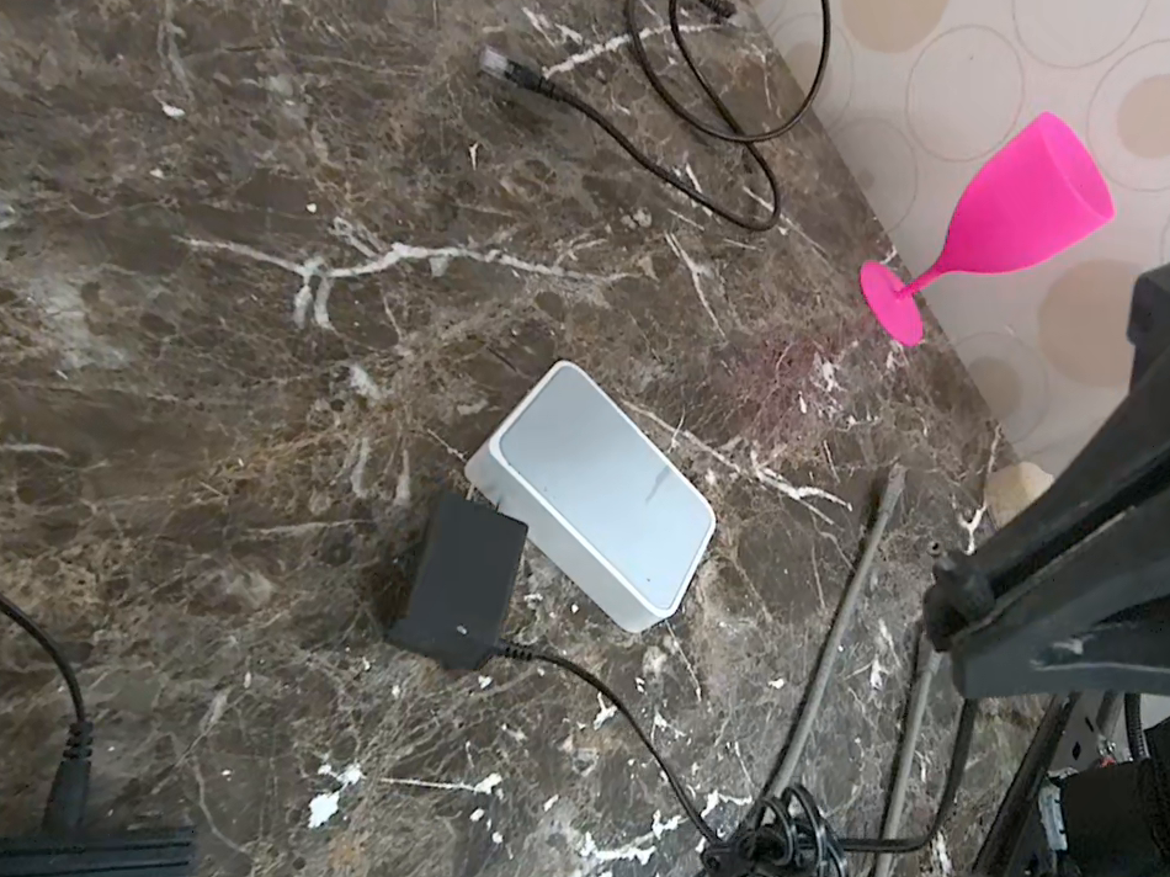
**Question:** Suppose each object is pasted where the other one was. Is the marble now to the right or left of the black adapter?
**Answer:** right

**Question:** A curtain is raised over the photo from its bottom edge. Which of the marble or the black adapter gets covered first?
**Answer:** the black adapter

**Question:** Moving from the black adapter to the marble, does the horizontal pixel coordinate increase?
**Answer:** no

